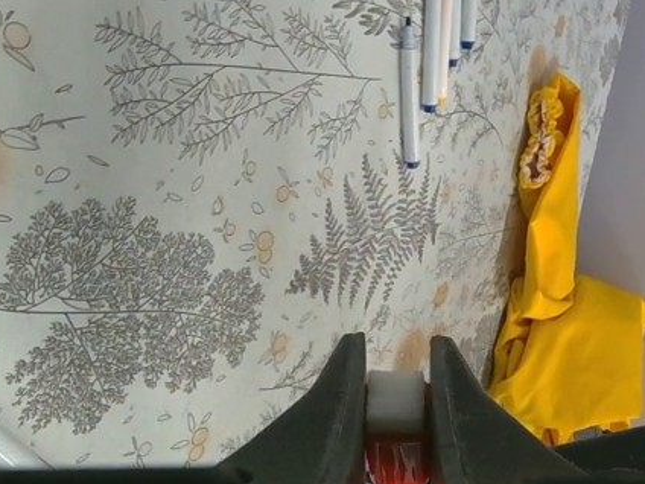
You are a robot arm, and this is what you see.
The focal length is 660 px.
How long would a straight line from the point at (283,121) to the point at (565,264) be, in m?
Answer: 0.392 m.
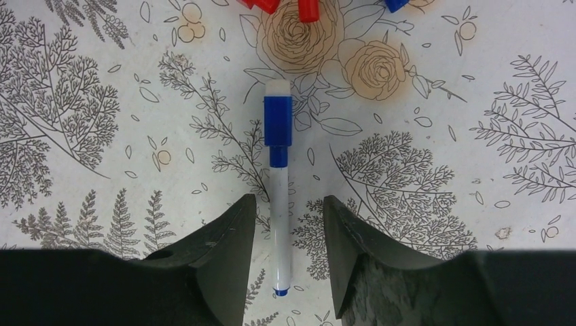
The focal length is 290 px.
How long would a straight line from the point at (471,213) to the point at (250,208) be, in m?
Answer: 0.113 m.
